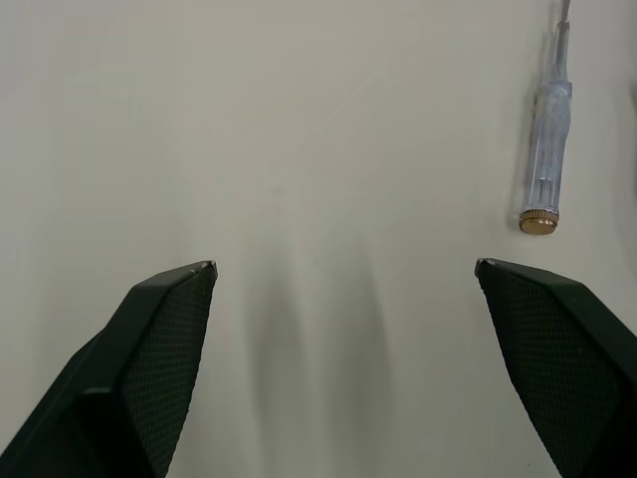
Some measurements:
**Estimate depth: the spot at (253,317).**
15.3 cm

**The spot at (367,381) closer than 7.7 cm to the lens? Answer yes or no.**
no

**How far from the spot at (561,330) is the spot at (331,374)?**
9.3 cm

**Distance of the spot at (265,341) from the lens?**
15.0 cm

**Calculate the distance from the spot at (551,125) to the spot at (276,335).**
14.7 cm

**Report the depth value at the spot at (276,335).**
15.0 cm

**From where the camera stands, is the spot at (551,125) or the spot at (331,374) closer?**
the spot at (331,374)

